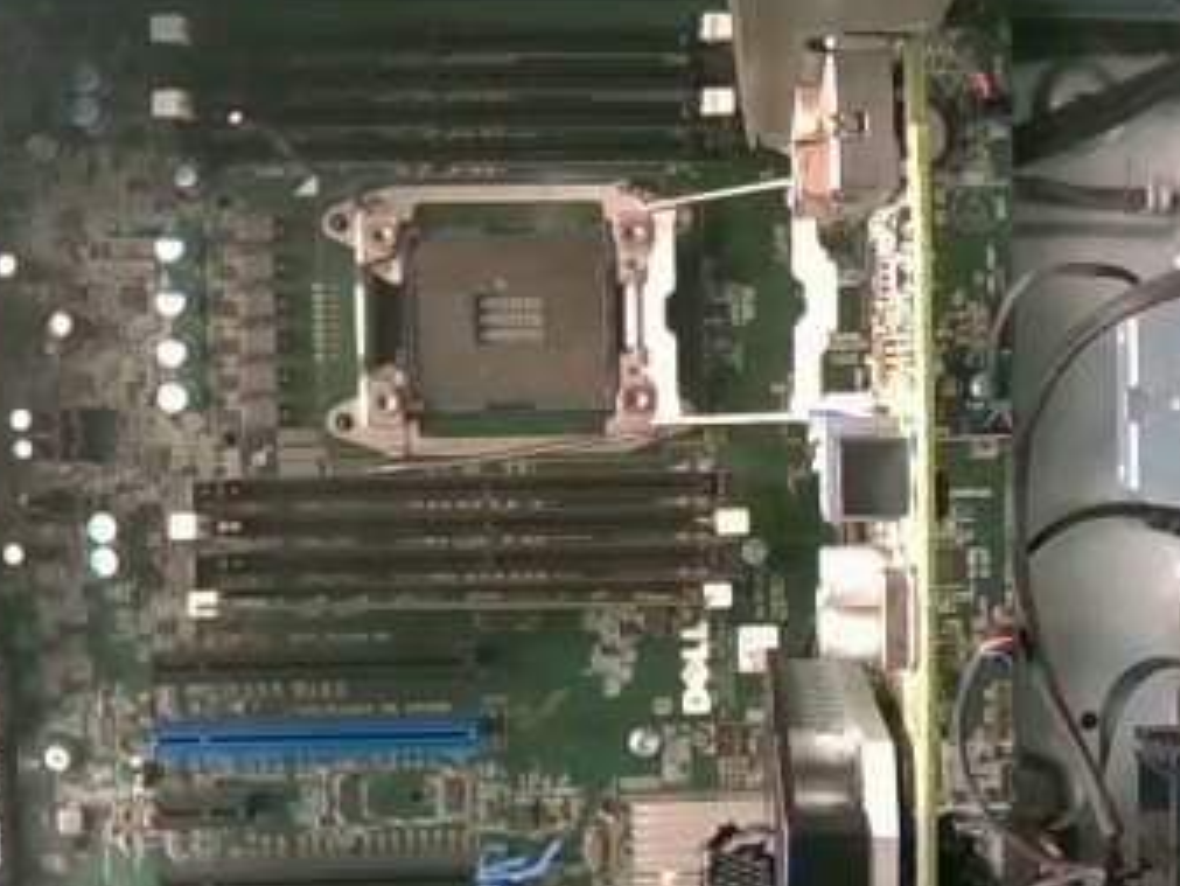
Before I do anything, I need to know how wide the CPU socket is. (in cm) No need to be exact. 9
